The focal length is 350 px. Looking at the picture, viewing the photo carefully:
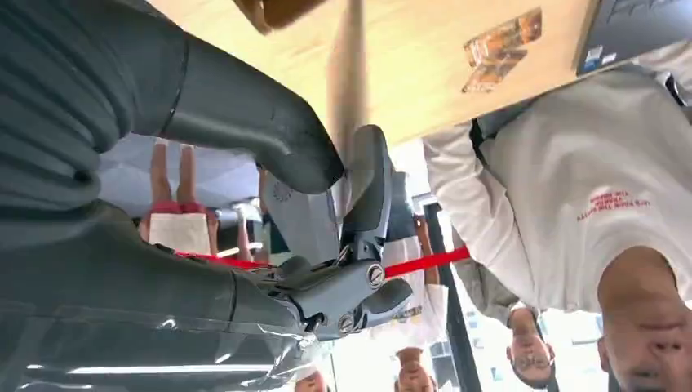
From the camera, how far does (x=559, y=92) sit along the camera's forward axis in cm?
66.6

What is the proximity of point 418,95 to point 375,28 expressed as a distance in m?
0.160

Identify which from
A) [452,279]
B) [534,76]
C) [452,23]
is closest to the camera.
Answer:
[452,23]

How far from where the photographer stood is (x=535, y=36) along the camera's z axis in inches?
16.86

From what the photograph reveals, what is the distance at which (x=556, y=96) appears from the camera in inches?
26.35

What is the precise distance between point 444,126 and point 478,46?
8.06 inches

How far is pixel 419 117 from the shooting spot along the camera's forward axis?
0.569 metres

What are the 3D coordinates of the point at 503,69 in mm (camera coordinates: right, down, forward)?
(215, -177, 482)

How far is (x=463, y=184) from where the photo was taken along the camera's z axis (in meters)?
0.699

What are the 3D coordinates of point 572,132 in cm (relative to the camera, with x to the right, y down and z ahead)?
(40.8, -11.9, 63.2)

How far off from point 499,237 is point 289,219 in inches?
31.57

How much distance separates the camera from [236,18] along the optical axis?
0.327m

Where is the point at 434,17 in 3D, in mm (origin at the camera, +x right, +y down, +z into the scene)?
(93, -191, 370)

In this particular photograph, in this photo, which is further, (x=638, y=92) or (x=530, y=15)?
(x=638, y=92)

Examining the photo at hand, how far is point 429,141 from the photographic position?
2.276ft

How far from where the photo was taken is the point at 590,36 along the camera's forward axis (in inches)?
17.00

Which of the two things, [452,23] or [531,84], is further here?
[531,84]

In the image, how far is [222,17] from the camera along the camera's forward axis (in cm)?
32.3

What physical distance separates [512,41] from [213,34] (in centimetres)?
34.6

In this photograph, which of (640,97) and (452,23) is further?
(640,97)

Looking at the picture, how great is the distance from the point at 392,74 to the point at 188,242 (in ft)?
3.758

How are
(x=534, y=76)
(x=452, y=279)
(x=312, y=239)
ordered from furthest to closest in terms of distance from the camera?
(x=452, y=279) → (x=312, y=239) → (x=534, y=76)

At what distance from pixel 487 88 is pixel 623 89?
305 mm
